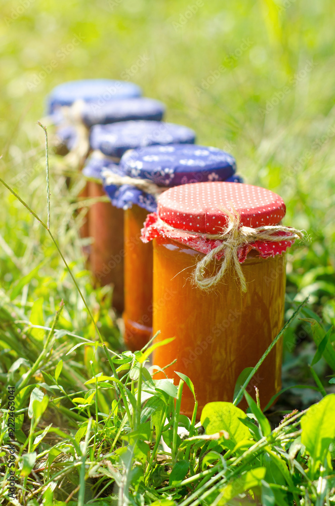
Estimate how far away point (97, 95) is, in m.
1.067
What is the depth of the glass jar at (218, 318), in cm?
77.1
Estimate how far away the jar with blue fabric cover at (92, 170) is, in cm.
99.5
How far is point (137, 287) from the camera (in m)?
0.872
